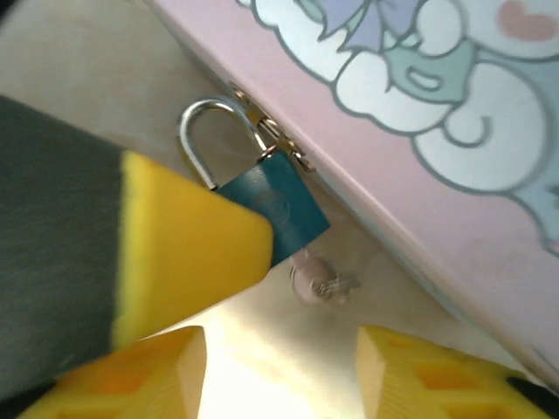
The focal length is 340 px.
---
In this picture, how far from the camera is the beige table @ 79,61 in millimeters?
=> 161
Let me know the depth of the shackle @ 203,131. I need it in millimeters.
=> 147
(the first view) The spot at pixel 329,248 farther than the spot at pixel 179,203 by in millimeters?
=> 70
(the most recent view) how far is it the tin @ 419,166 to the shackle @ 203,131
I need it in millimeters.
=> 109
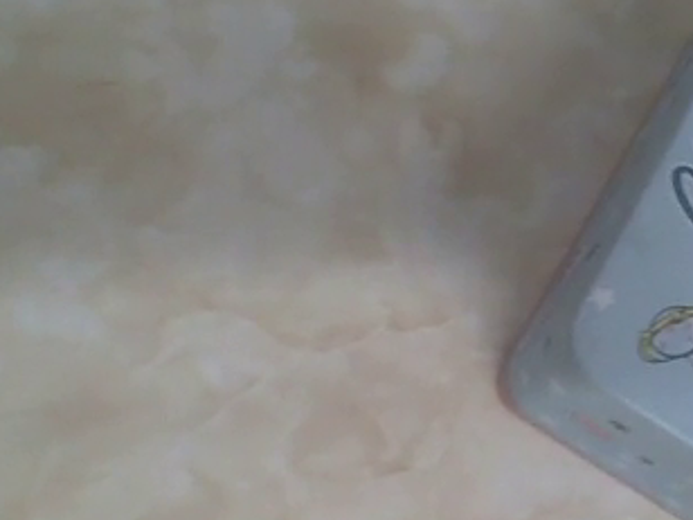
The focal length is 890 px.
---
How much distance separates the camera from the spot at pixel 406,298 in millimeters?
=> 281
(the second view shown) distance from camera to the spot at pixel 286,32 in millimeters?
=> 304
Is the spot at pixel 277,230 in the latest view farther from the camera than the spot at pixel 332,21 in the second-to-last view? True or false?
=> True.
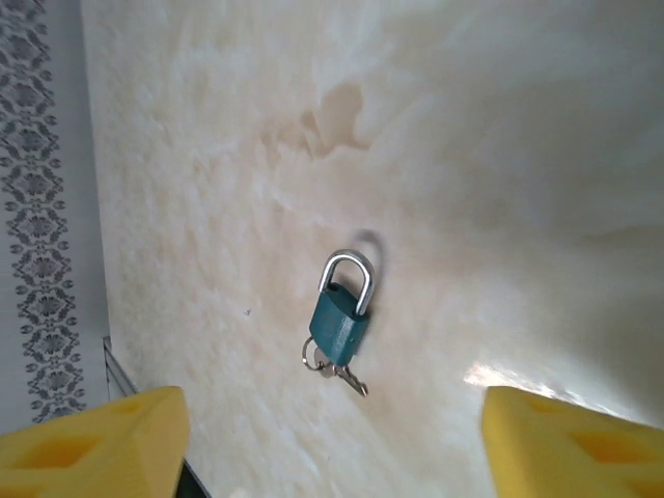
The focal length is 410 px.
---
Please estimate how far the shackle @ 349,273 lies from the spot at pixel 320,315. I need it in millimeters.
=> 21
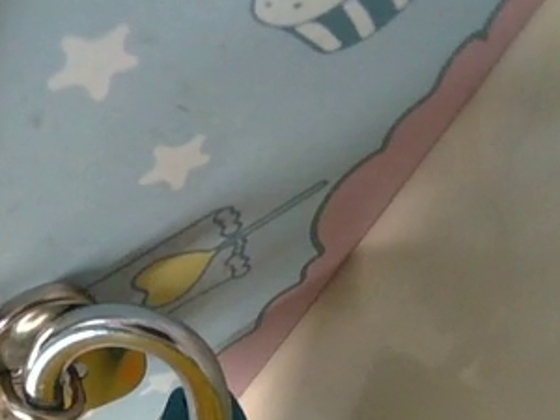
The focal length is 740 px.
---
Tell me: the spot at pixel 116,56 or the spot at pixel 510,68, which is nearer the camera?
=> spot at pixel 116,56
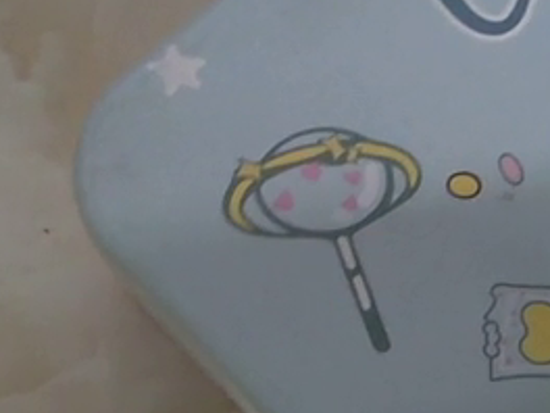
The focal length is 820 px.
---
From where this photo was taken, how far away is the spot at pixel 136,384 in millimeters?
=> 156
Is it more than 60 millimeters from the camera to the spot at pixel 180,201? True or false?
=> True.
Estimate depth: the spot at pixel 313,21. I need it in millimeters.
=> 93
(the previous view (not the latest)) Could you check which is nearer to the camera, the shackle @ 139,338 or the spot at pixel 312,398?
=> shackle @ 139,338
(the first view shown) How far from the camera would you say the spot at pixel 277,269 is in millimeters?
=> 136
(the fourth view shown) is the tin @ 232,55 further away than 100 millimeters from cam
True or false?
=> False.
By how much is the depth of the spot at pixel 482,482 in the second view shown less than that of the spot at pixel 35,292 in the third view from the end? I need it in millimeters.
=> 313
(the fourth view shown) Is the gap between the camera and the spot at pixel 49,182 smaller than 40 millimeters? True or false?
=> False.
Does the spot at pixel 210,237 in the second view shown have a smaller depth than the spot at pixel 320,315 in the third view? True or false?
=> False.
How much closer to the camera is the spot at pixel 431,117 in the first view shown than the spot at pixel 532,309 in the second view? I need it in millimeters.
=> 228
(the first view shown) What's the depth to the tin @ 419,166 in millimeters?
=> 57
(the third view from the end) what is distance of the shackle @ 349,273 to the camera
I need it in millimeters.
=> 167
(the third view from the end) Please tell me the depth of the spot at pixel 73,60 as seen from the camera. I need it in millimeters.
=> 568
